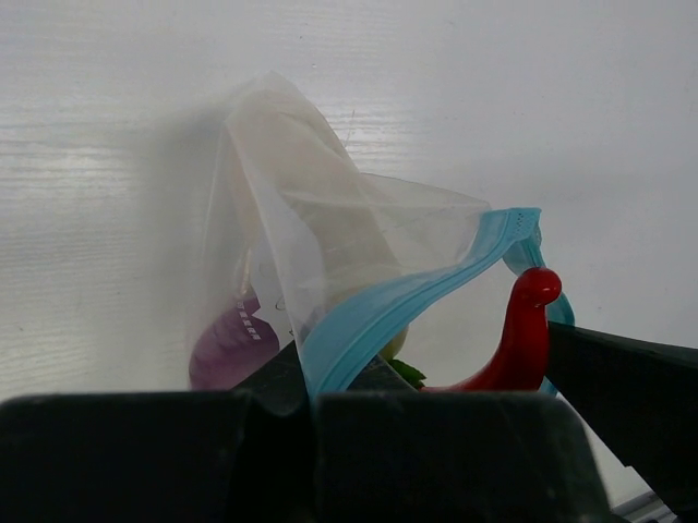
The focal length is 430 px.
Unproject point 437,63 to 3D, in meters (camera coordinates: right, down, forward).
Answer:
(0.052, -0.124, 0.258)

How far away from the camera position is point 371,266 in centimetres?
26.6

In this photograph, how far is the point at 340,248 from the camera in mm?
257

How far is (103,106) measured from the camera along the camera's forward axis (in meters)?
0.196

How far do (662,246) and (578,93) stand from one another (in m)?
0.177

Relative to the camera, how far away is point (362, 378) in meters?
0.084

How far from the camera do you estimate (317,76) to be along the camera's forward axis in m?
0.232

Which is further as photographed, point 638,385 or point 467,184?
point 467,184

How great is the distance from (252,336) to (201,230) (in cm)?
6.4

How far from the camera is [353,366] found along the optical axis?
3.59 inches

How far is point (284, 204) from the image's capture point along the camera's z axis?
0.238 meters

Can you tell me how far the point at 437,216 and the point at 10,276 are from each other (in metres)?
0.234

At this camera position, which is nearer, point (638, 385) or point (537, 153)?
point (638, 385)

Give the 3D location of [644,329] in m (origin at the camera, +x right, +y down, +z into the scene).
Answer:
(0.277, 0.059, 0.400)

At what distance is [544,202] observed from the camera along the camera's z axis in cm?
31.6

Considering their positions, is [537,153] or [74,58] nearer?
[74,58]

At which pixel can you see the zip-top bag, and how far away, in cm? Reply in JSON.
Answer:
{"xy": [317, 218], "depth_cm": 24.8}

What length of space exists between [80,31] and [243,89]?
2.89 inches
